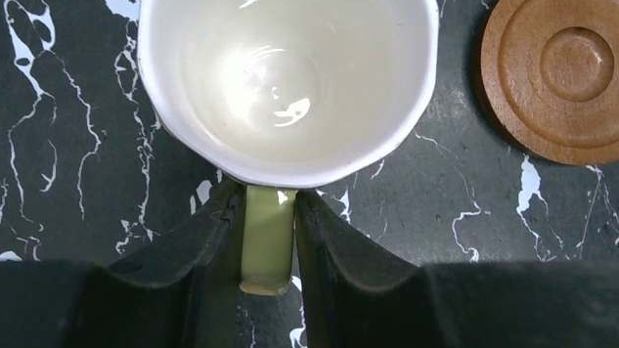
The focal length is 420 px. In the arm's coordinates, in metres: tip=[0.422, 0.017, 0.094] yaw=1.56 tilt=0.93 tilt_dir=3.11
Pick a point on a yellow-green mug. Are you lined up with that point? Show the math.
Yellow-green mug: at (289, 18)
Spot straight below the gripper: (268, 189)
Gap right in the picture ≈ 0.007 m
Gap up in the picture ≈ 0.056 m
Picture right, in the arm's axes = (cos(yaw), sin(yaw)) = (cos(1.56), sin(1.56)) = (0.011, 1.000)
Picture up, in the arm's axes = (-sin(yaw), cos(yaw)) = (-1.000, 0.011)
Move = gap right * picture right + gap up * picture up = 0.007 * (0.011, 1.000) + 0.056 * (-1.000, 0.011) = (-0.056, 0.008) m
New position = tip + move = (0.422, 0.017) + (-0.056, 0.008) = (0.366, 0.025) m
Length of the move = sqrt((-0.056)^2 + 0.008^2) = 0.057 m
Lined up (within 0.02 m)? 0.057 >= 0.02, so no
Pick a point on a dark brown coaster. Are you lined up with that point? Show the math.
Dark brown coaster: at (583, 65)
Spot straight below the gripper: (268, 189)
Gap right in the picture ≈ 0.172 m
Gap up in the picture ≈ 0.061 m
Picture right, in the arm's axes = (cos(yaw), sin(yaw)) = (cos(1.56), sin(1.56)) = (0.011, 1.000)
Picture up, in the arm's axes = (-sin(yaw), cos(yaw)) = (-1.000, 0.011)
Move = gap right * picture right + gap up * picture up = 0.172 * (0.011, 1.000) + 0.061 * (-1.000, 0.011) = (-0.059, 0.173) m
New position = tip + move = (0.422, 0.017) + (-0.059, 0.173) = (0.363, 0.190) m
Length of the move = sqrt((-0.059)^2 + 0.173^2) = 0.183 m
Lined up (within 0.02 m)? 0.183 >= 0.02, so no
